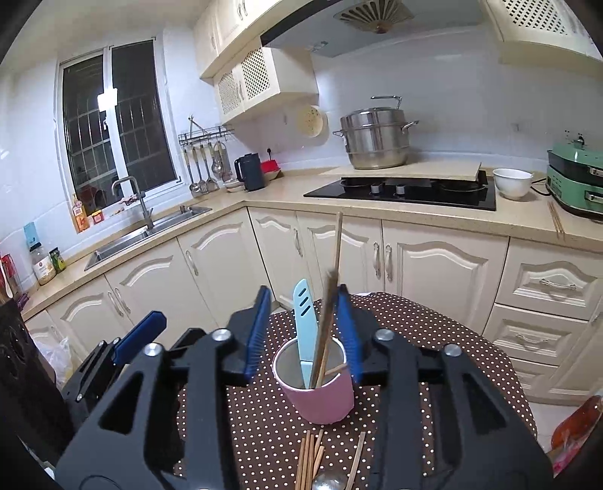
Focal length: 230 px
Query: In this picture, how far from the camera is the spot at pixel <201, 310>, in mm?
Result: approx. 1150 mm
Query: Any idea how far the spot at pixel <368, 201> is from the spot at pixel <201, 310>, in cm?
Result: approx. 102 cm
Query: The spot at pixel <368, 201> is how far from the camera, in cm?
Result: approx. 77 cm
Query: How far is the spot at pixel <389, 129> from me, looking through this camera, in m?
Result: approx. 0.79 m
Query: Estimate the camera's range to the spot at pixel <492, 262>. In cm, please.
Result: approx. 47 cm
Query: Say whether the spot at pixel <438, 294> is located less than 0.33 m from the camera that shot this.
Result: no
